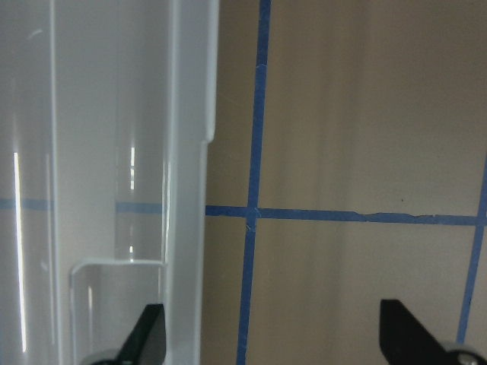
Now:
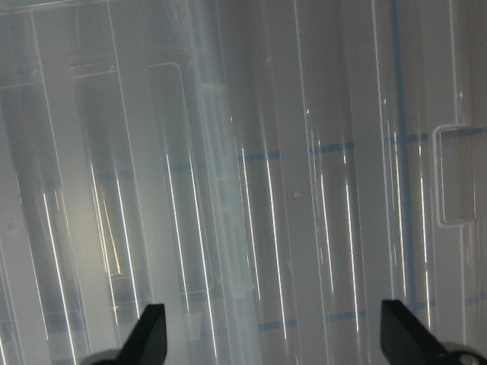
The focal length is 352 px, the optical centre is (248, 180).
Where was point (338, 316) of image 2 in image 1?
out of view
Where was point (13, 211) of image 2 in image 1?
out of view
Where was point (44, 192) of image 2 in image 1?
out of view
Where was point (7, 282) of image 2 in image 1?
out of view
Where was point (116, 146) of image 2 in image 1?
out of view
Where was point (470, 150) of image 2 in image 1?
[344, 241]
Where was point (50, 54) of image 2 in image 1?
out of view
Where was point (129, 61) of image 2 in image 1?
out of view
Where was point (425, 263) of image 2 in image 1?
out of view
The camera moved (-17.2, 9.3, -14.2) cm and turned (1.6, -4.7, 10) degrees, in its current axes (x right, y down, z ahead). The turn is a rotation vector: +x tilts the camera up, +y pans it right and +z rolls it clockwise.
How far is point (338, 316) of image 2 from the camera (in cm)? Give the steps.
In image 1: out of view, so can't triangulate
Estimated depth ~ 50.6 cm
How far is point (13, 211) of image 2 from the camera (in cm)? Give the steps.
In image 1: out of view, so can't triangulate
Estimated depth ~ 46.7 cm
